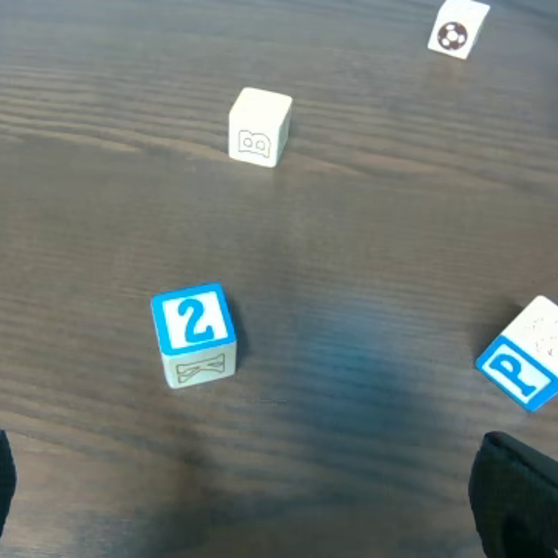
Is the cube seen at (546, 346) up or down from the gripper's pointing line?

Down.

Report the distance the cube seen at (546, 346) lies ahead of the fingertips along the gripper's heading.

97 mm.

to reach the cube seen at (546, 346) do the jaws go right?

Yes.

